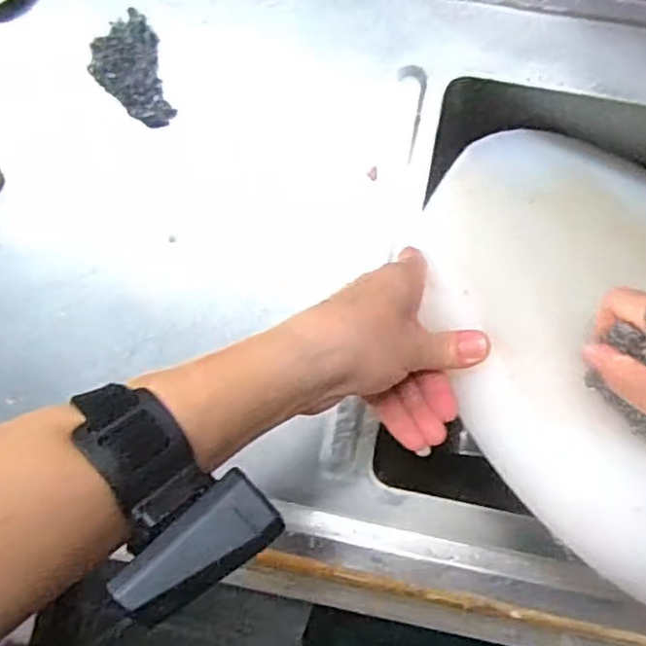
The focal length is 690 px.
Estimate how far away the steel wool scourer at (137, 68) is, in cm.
50.8
